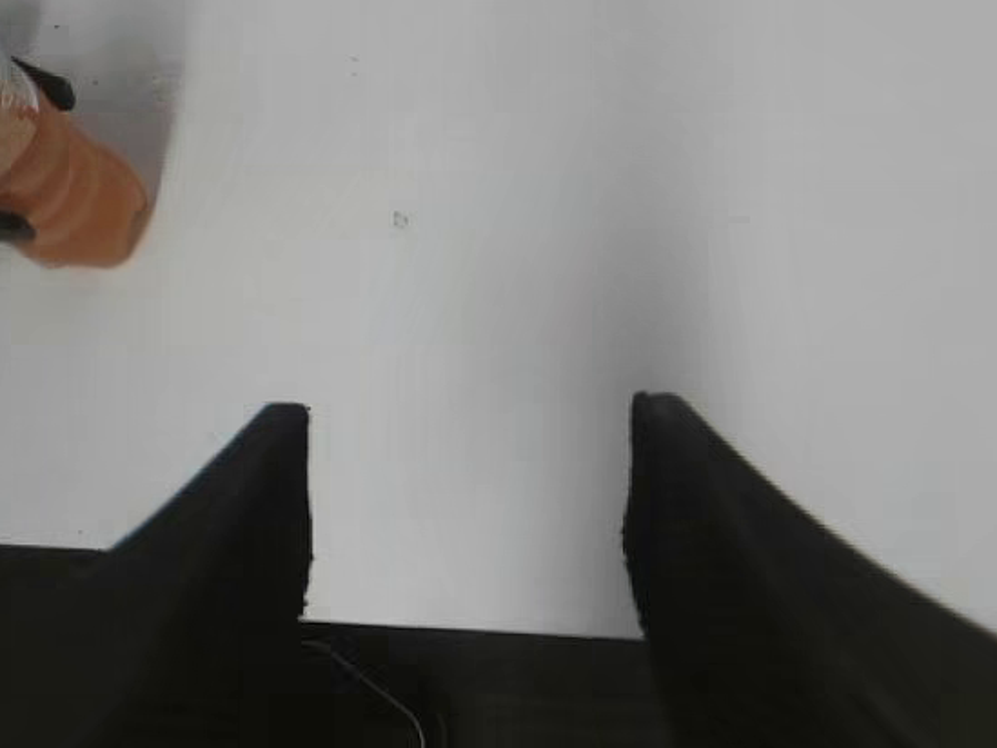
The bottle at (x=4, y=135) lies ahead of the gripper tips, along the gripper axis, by 21 centimetres.
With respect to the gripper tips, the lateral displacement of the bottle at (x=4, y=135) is 16 centimetres left.
